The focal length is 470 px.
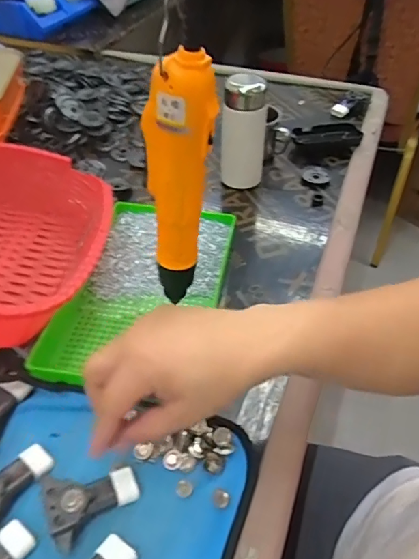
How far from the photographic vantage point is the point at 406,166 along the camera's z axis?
64.65 inches

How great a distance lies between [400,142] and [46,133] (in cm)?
128.6

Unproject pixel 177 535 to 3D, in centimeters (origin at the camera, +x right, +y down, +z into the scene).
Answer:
(-2.2, 18.0, 34.4)

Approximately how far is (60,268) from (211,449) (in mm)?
251

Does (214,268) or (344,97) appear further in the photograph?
(344,97)

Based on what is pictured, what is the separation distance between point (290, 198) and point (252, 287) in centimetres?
18.5

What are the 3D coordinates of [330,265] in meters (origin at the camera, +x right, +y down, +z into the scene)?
(0.139, -0.016, 0.542)

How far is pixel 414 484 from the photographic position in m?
0.46

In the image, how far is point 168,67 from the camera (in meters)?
0.25

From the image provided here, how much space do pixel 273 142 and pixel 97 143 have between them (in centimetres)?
28.1

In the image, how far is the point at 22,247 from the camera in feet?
1.70

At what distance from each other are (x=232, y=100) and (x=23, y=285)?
33.3 centimetres

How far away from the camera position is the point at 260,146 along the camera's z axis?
630 millimetres

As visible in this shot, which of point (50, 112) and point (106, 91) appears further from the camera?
point (106, 91)

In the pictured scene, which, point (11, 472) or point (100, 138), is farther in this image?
point (100, 138)

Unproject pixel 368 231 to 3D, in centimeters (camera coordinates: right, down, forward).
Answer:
(57.7, -17.5, 169.7)

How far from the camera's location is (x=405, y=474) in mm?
496

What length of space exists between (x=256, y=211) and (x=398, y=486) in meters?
0.35

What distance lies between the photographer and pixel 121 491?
356 mm

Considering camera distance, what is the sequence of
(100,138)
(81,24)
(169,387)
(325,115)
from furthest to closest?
(81,24), (325,115), (100,138), (169,387)

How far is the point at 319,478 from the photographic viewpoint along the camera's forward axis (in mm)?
569

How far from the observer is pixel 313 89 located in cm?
93.6

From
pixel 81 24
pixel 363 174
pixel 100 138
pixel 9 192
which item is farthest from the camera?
pixel 81 24
